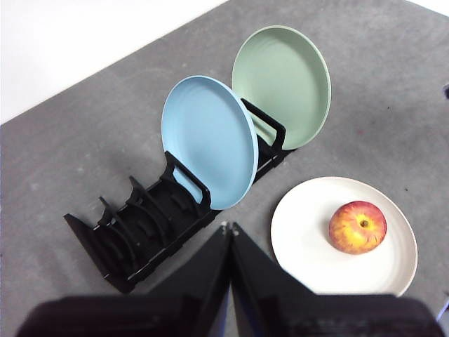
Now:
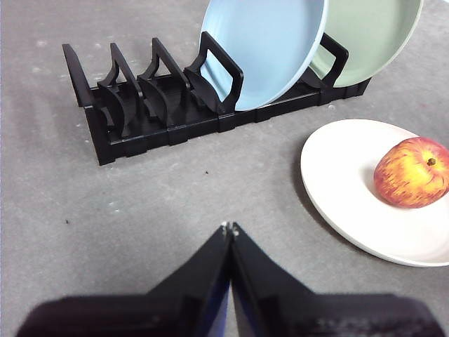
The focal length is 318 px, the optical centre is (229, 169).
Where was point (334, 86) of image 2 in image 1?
[283, 148]
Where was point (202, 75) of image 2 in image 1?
[175, 178]
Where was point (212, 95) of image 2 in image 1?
[189, 199]
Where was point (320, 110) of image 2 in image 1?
[278, 171]
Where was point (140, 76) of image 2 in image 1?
[128, 202]
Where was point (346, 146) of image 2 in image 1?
[304, 206]
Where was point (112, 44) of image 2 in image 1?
[100, 198]
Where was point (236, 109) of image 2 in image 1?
[212, 208]
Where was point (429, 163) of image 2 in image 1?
[363, 225]
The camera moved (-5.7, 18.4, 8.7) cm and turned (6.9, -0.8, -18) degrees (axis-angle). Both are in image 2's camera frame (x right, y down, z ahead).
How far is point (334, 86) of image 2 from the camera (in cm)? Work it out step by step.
Same point in image 1: (283, 148)
Lens distortion: small
Without the rotation = (283, 148) rotated by (-6.9, 0.8, 18) degrees = (286, 204)
Disparity in y = 204 − 86 = 118 px
Pixels from centre = 204 − 169 = 35 px
Depth = (focal length × move down − pixels from centre × move ahead) ÷ disparity = (318 × 18.4 − 35 × 8.7) ÷ 118 = (5851.2 − 304.5) ÷ 118 = 5546.7 ÷ 118 = 47.0 cm
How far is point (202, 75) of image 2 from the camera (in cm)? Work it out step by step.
Same point in image 1: (175, 178)
Lens distortion: small
Without the rotation = (175, 178) rotated by (-6.9, 0.8, 18) degrees = (173, 199)
Disparity in y = 199 − 75 = 124 px
Pixels from centre = 199 − 169 = 30 px
Depth = (focal length × move down − pixels from centre × move ahead) ÷ disparity = (318 × 18.4 − 30 × 8.7) ÷ 124 = (5851.2 − 261) ÷ 124 = 5590.2 ÷ 124 = 45.1 cm
